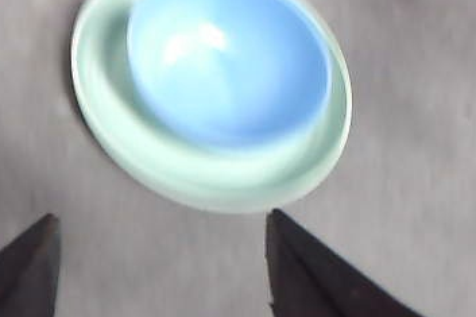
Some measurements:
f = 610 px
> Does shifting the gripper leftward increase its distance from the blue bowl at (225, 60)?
yes
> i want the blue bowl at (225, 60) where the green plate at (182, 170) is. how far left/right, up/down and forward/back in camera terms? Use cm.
left by 3.3 cm, down by 7.4 cm and back by 5.4 cm
